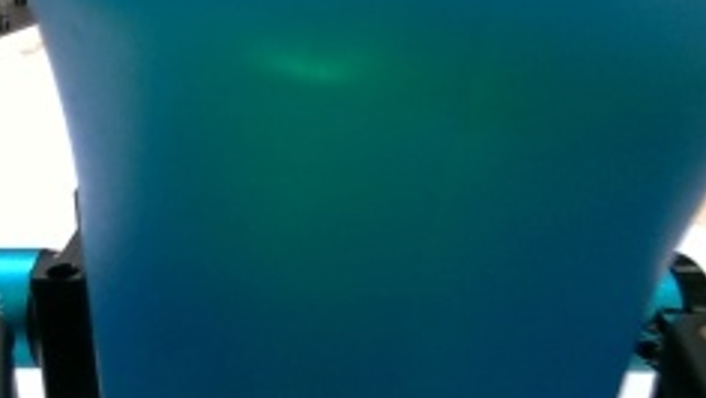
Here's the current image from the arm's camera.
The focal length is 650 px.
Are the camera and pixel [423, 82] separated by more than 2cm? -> yep
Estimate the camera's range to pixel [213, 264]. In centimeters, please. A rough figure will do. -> Maybe 5cm.
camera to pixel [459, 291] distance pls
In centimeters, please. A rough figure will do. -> It's roughly 5cm from the lens.
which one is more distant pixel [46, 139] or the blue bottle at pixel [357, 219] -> That's pixel [46, 139].
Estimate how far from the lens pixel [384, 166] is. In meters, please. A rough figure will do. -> About 0.05m from the camera.
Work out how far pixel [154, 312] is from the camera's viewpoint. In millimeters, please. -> I'd say 58mm.
